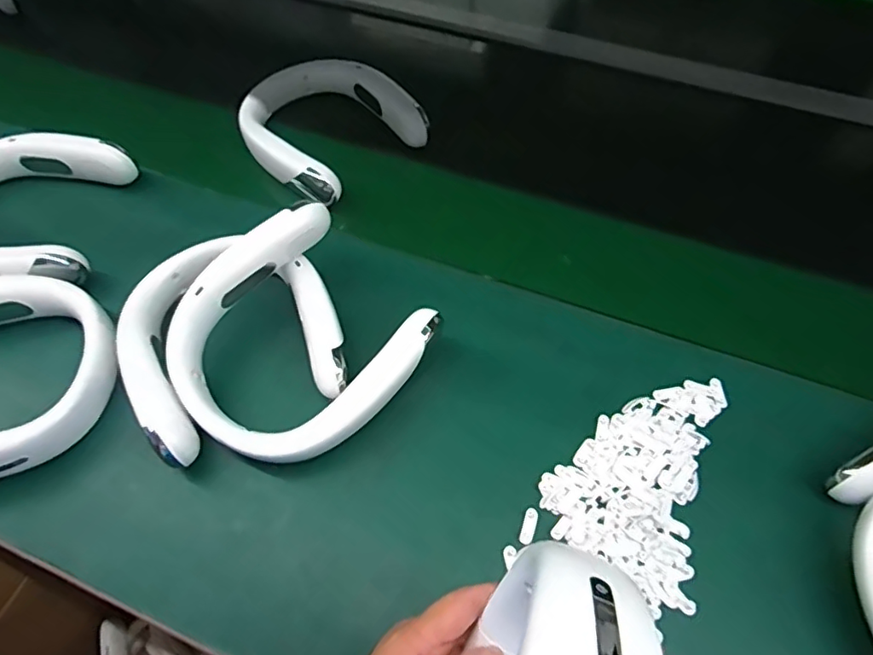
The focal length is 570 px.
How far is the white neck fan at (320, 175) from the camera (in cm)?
68.3
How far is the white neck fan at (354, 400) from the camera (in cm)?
49.6
